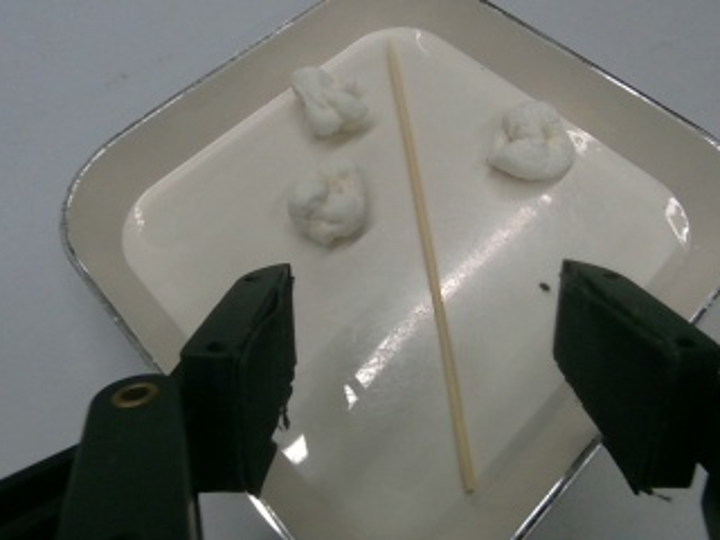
(1) Say the depth of the skewer at 430,264. (Unit: inches) A rough figure will do. Return JSON.
Solution: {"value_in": 6}
(2) Please tell me the depth of the point at 403,93 as seen from the camera. (Unit: inches) A rough figure will do. Return JSON.
Solution: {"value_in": 7}
(3) dist the point at 412,118 to the skewer at 430,264 (inches)? A rough figure will do. Return JSON.
Solution: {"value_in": 2}
(4) Estimate the distance between the camera and the point at 435,280. (Unit: inches) A rough figure will do. Return JSON.
Solution: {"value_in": 5}
(5) The point at 187,203 is how far from the camera (inches)? A rough figure will do. Return JSON.
Solution: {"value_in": 6}
(6) Depth of the point at 606,86 from the viewer (inches)? A rough figure will do. Return JSON.
Solution: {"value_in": 6}
(7) Estimate the depth separation of the point at 181,37 relative to the point at 412,118. (Unit: inches) A rough figure will do. Return JSON.
Solution: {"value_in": 1}
